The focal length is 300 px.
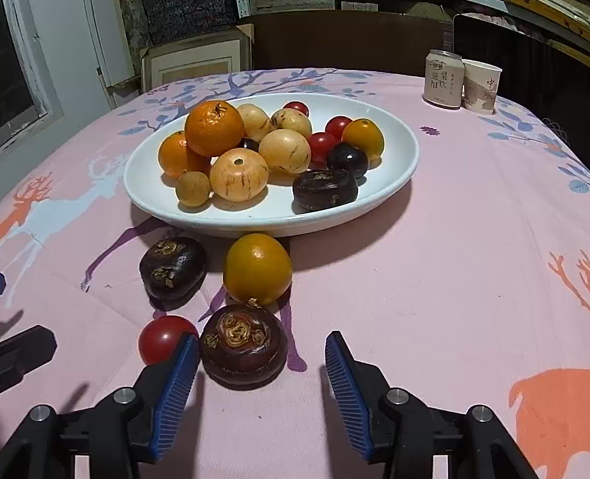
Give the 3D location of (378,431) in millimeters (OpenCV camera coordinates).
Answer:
(23, 49, 65)

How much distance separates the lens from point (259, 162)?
21.1 cm

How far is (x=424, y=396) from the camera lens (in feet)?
0.394

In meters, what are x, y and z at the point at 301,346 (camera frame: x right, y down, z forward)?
(0.004, 0.054, 0.146)

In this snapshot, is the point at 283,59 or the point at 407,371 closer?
the point at 407,371

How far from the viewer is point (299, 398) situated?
12.5 centimetres

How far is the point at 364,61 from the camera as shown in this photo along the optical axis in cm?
110.3

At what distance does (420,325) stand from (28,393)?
0.792ft

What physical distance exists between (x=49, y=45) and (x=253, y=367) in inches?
62.06

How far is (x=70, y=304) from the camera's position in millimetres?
166

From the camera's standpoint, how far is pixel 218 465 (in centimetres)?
10.0

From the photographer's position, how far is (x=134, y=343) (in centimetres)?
14.7

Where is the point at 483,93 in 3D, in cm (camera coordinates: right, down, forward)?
(30.8, -23.9, 37.5)

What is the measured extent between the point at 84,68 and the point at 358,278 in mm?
1605

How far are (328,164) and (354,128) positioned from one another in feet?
0.142

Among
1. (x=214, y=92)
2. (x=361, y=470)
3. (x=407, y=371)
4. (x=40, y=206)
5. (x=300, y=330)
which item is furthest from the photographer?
(x=214, y=92)

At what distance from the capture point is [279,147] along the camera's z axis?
0.717ft

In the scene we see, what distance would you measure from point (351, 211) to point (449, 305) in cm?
8.0

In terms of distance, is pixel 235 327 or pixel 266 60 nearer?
pixel 235 327

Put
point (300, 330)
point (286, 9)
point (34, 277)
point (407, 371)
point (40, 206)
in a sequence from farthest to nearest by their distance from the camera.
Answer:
point (286, 9) → point (40, 206) → point (34, 277) → point (300, 330) → point (407, 371)

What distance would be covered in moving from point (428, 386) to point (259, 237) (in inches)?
4.52

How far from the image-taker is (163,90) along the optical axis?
0.575m

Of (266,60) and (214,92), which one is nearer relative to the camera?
(214,92)
